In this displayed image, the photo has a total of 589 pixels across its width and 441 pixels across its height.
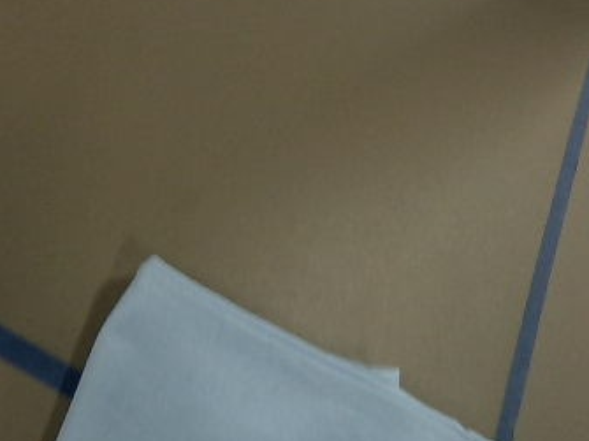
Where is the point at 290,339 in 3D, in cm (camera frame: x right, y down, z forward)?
(-0.1, 4.9, 33.2)

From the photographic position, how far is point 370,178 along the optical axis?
1.258ft

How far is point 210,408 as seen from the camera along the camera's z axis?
0.30m

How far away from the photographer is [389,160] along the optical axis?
15.47 inches

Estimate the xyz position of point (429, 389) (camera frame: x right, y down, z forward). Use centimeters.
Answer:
(5.9, 7.4, 35.7)

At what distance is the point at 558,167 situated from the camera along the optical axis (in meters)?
0.45

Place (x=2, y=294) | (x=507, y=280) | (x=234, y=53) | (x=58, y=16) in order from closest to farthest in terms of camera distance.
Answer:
(x=2, y=294) → (x=58, y=16) → (x=234, y=53) → (x=507, y=280)

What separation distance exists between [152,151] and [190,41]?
0.06 meters

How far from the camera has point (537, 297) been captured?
16.04 inches

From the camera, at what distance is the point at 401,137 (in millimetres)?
402

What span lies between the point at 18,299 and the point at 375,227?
162mm

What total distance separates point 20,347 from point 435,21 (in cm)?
27.8

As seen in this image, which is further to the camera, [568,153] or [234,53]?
[568,153]

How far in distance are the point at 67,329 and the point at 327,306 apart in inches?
4.36

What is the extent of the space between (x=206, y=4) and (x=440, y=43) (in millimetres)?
134

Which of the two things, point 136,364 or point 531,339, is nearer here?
point 136,364

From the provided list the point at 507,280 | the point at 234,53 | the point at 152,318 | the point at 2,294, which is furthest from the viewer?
the point at 507,280

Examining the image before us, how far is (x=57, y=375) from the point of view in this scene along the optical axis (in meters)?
0.28

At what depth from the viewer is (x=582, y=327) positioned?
16.34 inches

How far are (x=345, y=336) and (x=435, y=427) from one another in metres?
0.06

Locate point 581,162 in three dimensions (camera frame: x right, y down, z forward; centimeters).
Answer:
(15.9, -3.2, 45.9)

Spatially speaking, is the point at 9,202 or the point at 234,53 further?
the point at 234,53

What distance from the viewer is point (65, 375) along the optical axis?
28.5cm
